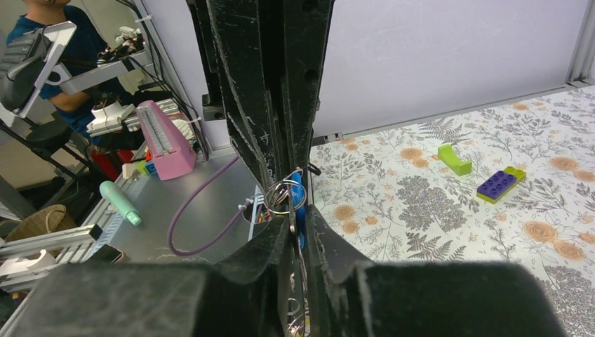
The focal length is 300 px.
[request] I'm trying to tell which is farther from the camera, the spot at [294, 152] or the spot at [172, 222]. Use a full sentence.
[reply] In terms of distance to the camera, between the spot at [294, 152] and the spot at [172, 222] the larger belongs to the spot at [172, 222].
[request] I'm trying to tell which is farther from the camera, the spot at [121, 124] or the spot at [499, 126]. Use a full sentence.
[reply] In terms of distance to the camera, between the spot at [121, 124] and the spot at [499, 126] the larger belongs to the spot at [121, 124].
[request] I'm trying to tell which is farther from the camera, the spot at [342, 115] or the spot at [71, 137]. Use a full sentence.
[reply] In terms of distance to the camera, between the spot at [342, 115] and the spot at [71, 137] the larger belongs to the spot at [71, 137].
[request] Depth to the spot at [177, 90], please. Roughly is fine. Use a full sentence.
[reply] The spot at [177, 90] is at a depth of 788 millimetres.
[request] Please compute the straight-line distance between the spot at [177, 90] and the spot at [172, 222]. Roughly is fine. Use a full sentence.
[reply] The segment joining the spot at [177, 90] and the spot at [172, 222] has a length of 350 millimetres.
